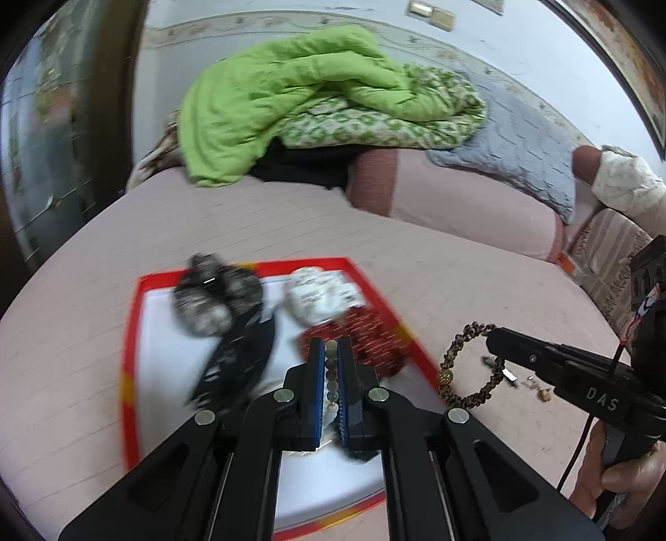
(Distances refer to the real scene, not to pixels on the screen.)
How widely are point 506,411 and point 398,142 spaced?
59.3cm

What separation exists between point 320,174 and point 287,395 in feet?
2.00

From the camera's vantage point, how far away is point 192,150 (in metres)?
0.47

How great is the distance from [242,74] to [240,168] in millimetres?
267

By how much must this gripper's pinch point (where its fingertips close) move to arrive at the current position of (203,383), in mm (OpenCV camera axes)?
(-94, 44, 30)

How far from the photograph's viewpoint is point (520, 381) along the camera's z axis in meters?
0.25

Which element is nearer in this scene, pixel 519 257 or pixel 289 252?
pixel 289 252

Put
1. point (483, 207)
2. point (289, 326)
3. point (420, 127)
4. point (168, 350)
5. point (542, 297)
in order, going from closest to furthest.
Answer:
point (168, 350), point (289, 326), point (542, 297), point (420, 127), point (483, 207)

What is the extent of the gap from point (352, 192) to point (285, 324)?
18.33 inches

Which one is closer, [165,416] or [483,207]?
[165,416]

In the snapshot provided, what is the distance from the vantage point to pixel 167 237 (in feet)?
1.12

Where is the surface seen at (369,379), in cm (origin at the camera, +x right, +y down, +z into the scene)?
(1.4, 3.8, 9.0)

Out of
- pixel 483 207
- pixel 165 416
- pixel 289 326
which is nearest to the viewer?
pixel 165 416

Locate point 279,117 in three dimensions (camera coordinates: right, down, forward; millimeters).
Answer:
(-126, -392, 527)

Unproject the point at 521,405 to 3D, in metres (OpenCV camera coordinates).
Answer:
(0.236, 0.158, 0.221)

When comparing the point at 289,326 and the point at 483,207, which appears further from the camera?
the point at 483,207

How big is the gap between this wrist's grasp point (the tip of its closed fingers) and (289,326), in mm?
130

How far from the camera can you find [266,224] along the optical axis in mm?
424

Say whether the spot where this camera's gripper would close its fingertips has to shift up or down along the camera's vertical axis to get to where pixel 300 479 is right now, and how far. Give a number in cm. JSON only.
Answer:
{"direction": "down", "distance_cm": 10.7}

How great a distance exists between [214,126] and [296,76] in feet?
0.76

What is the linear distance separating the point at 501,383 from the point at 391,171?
511mm

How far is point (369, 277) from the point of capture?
1.198ft

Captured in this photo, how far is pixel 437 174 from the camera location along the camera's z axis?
0.57 m

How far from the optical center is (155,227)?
13.92 inches

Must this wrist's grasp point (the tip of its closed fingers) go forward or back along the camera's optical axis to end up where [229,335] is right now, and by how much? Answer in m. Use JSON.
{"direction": "forward", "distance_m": 0.061}

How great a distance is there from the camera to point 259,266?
0.29m

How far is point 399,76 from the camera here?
523mm
